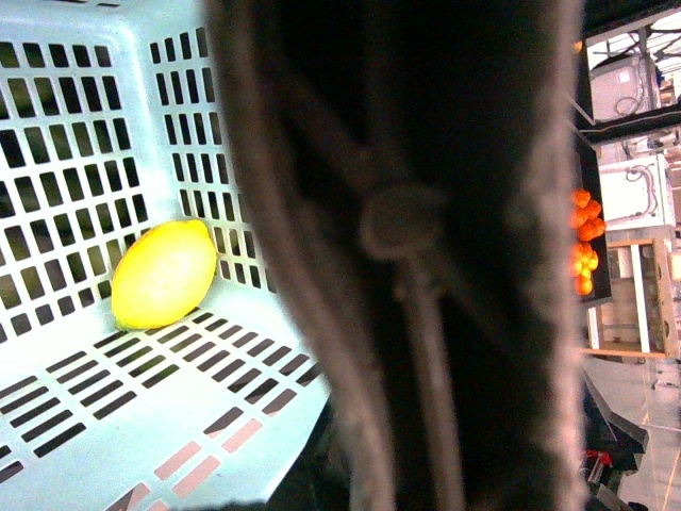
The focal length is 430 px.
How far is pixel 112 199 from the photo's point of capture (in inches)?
11.96

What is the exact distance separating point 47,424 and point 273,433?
0.134m

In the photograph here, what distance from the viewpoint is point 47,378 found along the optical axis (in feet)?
0.907

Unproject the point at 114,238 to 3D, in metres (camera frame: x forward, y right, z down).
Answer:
(0.312, -0.167, -0.016)

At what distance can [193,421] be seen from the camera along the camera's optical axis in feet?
0.809

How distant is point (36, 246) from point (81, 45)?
135 mm

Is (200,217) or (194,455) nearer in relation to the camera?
(194,455)

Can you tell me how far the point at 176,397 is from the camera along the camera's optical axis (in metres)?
0.262

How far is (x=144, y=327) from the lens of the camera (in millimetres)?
315

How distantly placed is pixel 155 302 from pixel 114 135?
4.80 inches

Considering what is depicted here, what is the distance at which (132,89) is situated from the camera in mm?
298

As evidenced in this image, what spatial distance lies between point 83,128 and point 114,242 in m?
0.082

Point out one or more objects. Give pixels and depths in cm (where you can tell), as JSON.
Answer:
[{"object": "lemon", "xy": [163, 274], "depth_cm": 30.2}, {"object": "basket wall", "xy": [63, 128], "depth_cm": 27.5}, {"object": "blurred handle", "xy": [427, 266]}]

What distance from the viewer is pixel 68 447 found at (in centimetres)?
23.2

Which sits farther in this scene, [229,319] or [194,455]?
[229,319]

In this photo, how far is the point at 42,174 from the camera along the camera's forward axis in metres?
0.270

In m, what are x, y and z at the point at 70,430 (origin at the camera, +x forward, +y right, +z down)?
(0.242, -0.155, 0.097)

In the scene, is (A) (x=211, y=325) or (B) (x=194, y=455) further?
(A) (x=211, y=325)
